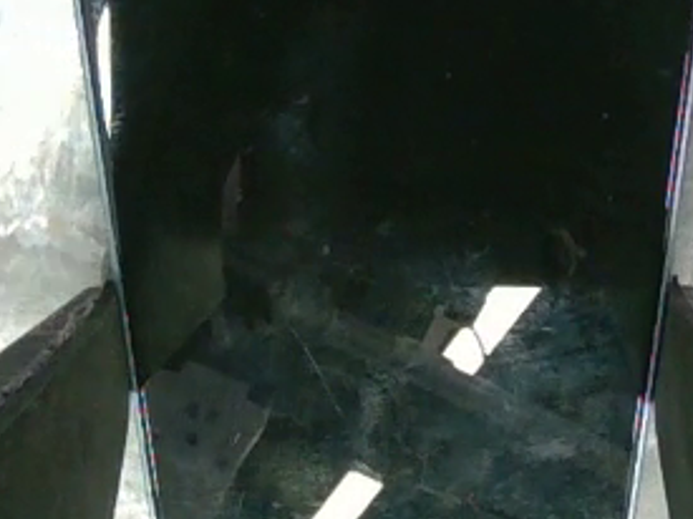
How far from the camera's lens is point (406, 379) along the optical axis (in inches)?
5.85

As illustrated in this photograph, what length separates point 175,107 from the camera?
13.1cm

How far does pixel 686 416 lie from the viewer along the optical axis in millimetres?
129

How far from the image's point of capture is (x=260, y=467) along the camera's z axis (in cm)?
15.7

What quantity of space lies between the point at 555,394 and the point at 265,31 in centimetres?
6.4

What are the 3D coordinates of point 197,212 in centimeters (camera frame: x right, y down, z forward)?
(-1.8, -0.6, 13.8)

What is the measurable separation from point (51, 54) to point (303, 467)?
2.60 inches

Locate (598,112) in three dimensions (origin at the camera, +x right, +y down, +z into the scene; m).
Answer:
(0.031, -0.018, 0.130)

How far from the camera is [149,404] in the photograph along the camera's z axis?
15.3 centimetres

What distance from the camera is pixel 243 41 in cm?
12.7

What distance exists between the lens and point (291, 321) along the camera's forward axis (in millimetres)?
145

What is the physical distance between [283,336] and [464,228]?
2.8 centimetres

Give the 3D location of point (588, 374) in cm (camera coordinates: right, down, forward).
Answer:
(3.3, 1.5, 14.8)

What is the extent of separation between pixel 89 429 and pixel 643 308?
0.072 meters

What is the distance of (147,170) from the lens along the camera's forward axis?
0.135m

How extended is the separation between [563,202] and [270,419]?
0.165 feet

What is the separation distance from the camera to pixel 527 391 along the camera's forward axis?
149mm
